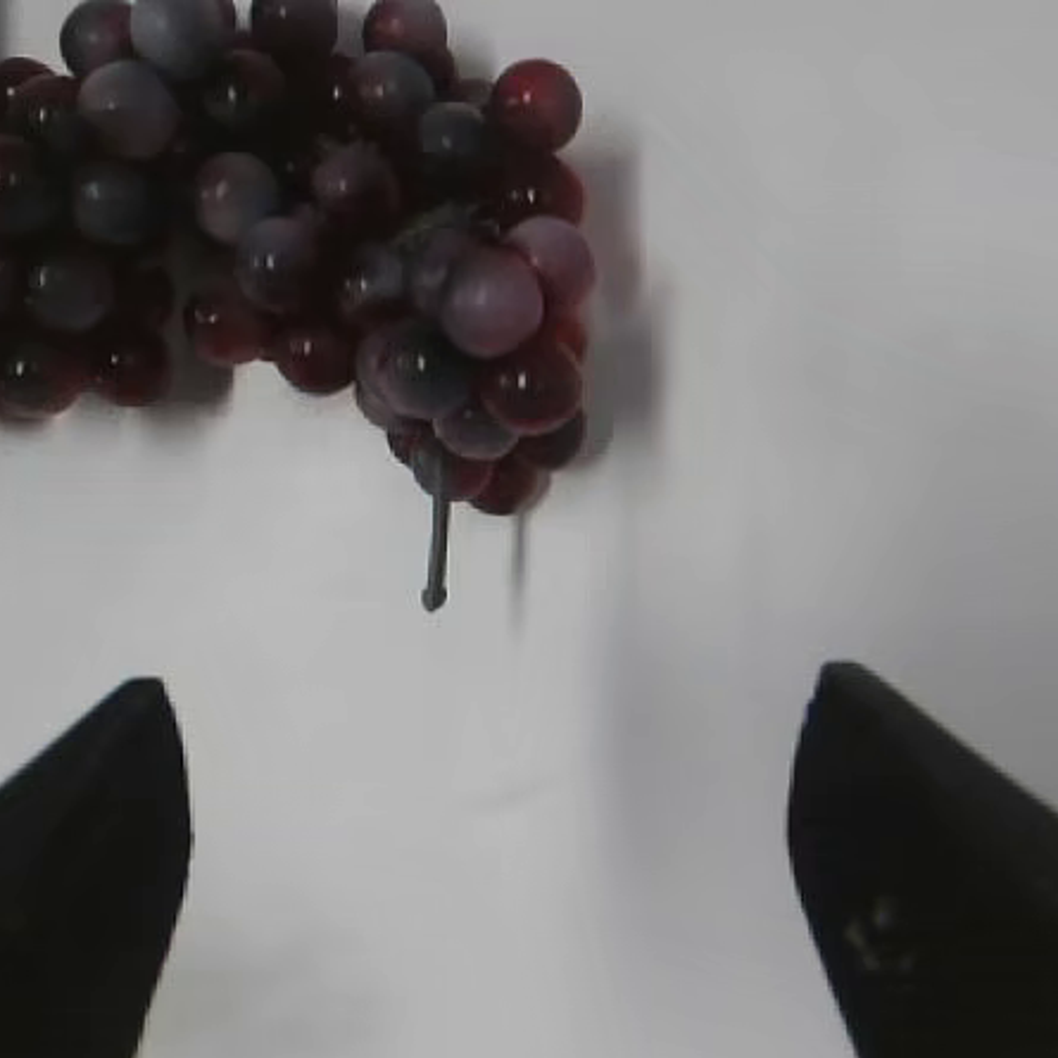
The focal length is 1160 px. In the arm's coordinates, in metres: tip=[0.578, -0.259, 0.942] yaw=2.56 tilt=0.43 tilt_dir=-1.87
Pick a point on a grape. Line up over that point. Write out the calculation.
Grape: pixel (229, 227)
Going straight down, the gripper lands at: (565, 627)
Offset right in the image ≈ -0.063 m
Offset up in the image ≈ 0.083 m
Image right, in the arm's axes = (cos(yaw), sin(yaw)) = (cos(2.56), sin(2.56)) = (-0.836, 0.549)
Image up, in the arm's axes = (-sin(yaw), cos(yaw)) = (-0.549, -0.836)
Move = offset right * image right + offset up * image up = -0.063 * (-0.836, 0.549) + 0.083 * (-0.549, -0.836) = (0.007, -0.104) m
Goal = tip + move = (0.578, -0.259) + (0.007, -0.104) = (0.585, -0.363) m
Distance to move = sqrt(0.007^2 + (-0.104)^2) = 0.104 m
Lined up before moving (within 0.02 m)? 0.104 >= 0.02, so no
